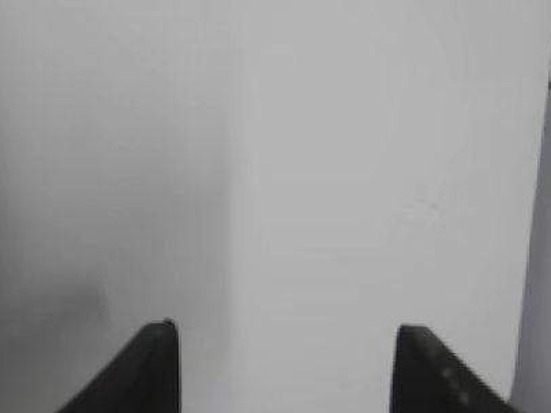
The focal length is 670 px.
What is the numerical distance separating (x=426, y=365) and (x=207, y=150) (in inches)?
3.45

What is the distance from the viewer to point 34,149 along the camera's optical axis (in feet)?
0.43

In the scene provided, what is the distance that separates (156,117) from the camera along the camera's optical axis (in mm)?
154

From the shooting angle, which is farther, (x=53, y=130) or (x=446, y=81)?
(x=446, y=81)

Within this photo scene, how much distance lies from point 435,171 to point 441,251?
40 mm

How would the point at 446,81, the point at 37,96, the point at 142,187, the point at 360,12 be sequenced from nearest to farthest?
the point at 37,96
the point at 142,187
the point at 360,12
the point at 446,81

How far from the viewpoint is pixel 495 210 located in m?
0.33

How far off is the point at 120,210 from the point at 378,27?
111 mm

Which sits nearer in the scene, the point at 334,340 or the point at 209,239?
the point at 209,239

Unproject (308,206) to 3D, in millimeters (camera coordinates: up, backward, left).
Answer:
(0, -208, -10)

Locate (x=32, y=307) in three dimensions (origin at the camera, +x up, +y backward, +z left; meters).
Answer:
(-0.021, -0.139, 0.050)

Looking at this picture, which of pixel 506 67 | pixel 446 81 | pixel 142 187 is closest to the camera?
pixel 142 187

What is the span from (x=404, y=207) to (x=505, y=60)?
94 mm

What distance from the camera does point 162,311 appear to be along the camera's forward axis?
168 mm

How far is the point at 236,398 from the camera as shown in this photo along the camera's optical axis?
0.20 meters

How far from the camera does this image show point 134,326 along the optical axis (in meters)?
0.16

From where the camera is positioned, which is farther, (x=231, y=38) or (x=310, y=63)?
(x=310, y=63)

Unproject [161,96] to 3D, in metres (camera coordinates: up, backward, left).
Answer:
(0.025, -0.153, 0.026)

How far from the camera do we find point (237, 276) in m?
0.19

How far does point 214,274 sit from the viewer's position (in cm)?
18.1

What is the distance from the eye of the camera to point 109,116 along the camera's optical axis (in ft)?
0.47

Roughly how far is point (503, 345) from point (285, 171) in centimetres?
24.1

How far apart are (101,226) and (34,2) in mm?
49
